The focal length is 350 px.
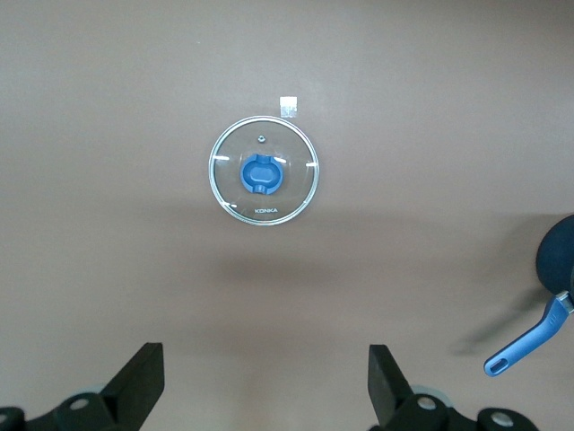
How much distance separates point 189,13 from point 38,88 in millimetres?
253

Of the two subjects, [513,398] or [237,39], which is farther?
[513,398]

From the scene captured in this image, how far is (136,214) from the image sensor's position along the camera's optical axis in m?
0.558

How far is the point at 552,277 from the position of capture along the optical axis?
57.1 cm

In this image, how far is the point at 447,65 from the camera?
0.526 m

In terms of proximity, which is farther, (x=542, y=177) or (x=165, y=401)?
(x=165, y=401)

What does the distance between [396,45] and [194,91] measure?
31.3 centimetres

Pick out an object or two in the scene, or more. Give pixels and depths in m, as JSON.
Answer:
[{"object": "lid", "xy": [264, 173], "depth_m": 0.501}]

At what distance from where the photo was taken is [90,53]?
1.667ft

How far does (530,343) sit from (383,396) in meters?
0.546

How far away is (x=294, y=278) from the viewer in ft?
1.931

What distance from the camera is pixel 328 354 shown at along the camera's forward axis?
619mm

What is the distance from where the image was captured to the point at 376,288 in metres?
0.597

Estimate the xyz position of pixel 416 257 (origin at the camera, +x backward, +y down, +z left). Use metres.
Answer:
(-0.587, 0.064, -0.215)

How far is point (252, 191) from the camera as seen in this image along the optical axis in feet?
1.672

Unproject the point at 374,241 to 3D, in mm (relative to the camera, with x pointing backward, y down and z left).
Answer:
(-580, 38, -141)

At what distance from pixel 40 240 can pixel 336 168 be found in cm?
49.5

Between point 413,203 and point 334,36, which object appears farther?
point 413,203
